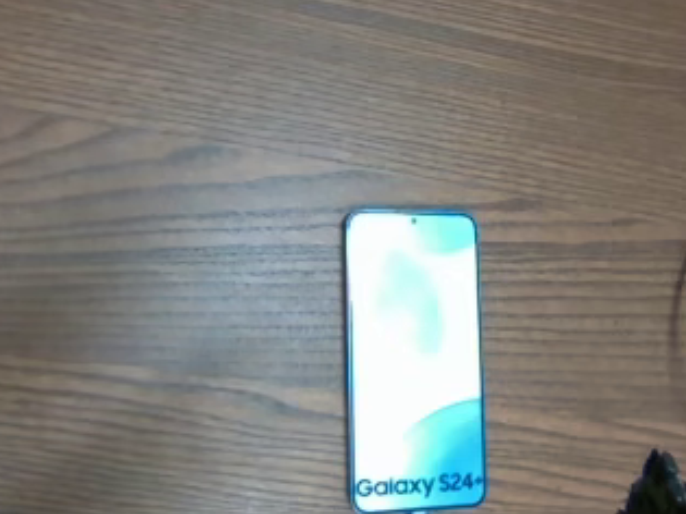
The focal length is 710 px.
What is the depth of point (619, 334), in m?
0.413
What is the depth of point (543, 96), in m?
0.419
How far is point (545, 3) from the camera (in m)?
0.426
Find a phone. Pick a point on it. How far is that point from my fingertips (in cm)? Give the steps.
Where the fingertips would meet: pixel (293, 509), depth ≈ 9.5 cm
Phone: pixel (417, 427), depth ≈ 37.1 cm
Ahead = object depth - fingertip depth = 37.1 - 9.5 = 27.6 cm
Right of the fingertips ≈ 6.2 cm
Down from the fingertips ≈ 5.5 cm
Straight-line distance = √(ahead² + right² + down²) = √(27.6² + 6.2² + 5.5²) = 28.8 cm
